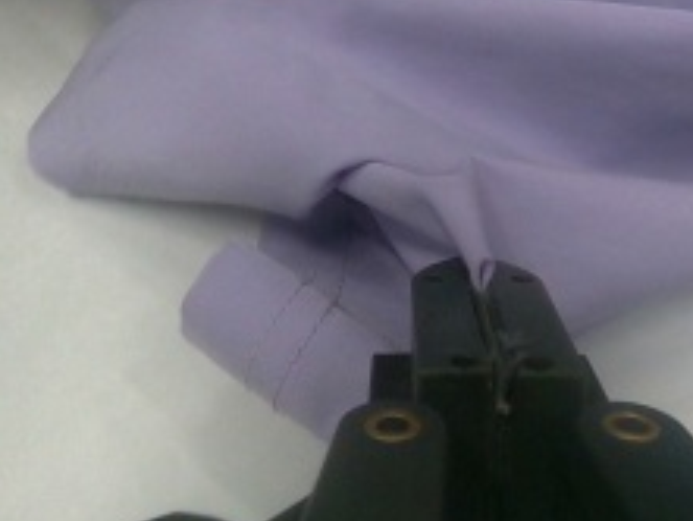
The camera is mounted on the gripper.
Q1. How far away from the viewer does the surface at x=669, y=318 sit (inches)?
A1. 5.6 in

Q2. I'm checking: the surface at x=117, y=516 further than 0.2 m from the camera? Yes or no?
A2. no

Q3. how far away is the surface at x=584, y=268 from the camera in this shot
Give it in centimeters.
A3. 11.4 cm

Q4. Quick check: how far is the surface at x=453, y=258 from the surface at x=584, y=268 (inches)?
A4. 0.9 in

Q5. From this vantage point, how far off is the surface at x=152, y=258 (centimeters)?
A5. 15.1 cm

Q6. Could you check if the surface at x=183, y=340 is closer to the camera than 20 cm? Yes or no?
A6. yes

